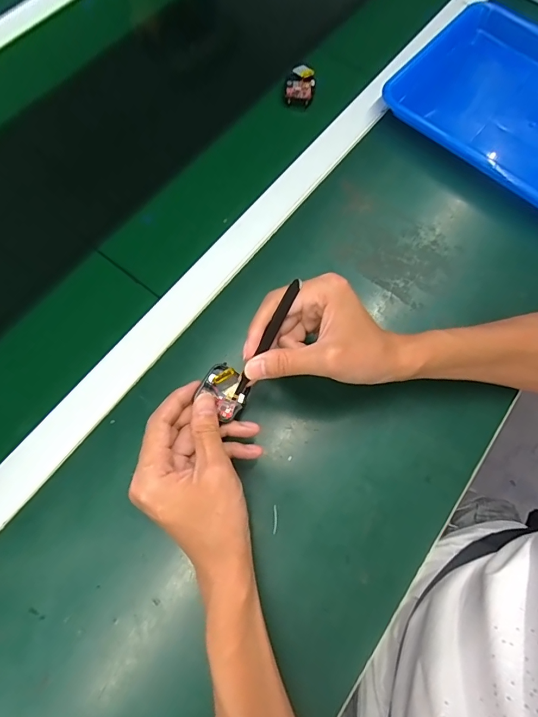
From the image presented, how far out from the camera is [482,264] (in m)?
0.445

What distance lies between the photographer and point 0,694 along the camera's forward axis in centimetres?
30.6

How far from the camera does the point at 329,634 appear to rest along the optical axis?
0.330 metres

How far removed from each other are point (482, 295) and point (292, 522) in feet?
0.997

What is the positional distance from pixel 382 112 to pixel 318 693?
1.982 ft

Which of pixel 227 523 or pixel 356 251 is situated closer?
pixel 227 523

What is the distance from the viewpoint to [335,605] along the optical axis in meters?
0.335

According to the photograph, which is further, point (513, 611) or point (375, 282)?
point (375, 282)

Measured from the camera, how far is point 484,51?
557 millimetres

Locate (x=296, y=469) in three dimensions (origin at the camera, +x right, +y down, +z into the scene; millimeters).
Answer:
(25, 100, 368)

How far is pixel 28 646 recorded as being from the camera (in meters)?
0.316

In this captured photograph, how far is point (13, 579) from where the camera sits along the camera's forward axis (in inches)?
12.96

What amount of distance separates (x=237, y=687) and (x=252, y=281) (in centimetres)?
33.6

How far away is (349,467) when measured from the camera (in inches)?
14.66

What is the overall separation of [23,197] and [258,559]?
1.306 metres

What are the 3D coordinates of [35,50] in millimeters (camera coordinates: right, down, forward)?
(-592, -780, 1043)

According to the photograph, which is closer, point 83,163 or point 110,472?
point 110,472

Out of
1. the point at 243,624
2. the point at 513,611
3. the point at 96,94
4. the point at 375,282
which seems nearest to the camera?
the point at 243,624

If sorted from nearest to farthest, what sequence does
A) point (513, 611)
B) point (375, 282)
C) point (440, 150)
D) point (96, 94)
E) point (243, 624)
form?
1. point (243, 624)
2. point (513, 611)
3. point (375, 282)
4. point (440, 150)
5. point (96, 94)

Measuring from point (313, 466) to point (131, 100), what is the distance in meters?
1.272

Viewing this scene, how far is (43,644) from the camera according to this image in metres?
0.317

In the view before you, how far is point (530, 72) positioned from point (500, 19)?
0.080 meters

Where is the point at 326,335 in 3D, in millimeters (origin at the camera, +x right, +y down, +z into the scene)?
(44, -17, 313)
